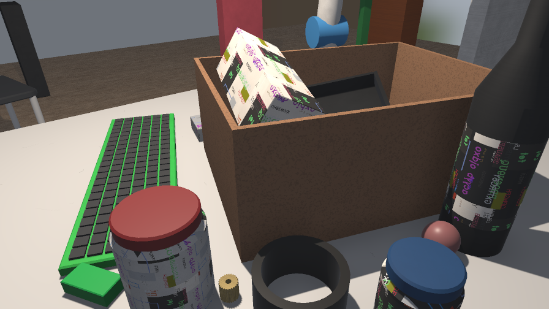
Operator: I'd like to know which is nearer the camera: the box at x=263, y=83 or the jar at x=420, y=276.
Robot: the jar
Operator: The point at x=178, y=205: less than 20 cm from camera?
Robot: no
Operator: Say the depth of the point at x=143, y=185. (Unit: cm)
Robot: 51.7 cm
